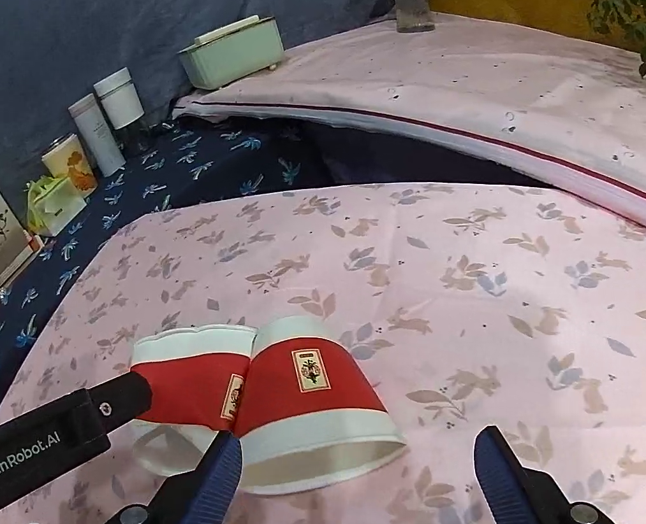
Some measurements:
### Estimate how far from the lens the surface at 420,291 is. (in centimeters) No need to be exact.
26 cm

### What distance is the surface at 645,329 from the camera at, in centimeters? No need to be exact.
19 cm

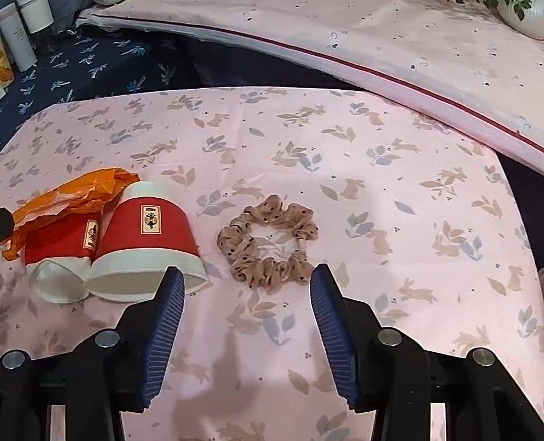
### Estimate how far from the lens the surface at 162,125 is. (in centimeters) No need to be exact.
34 cm

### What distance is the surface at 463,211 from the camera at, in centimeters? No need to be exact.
25 cm

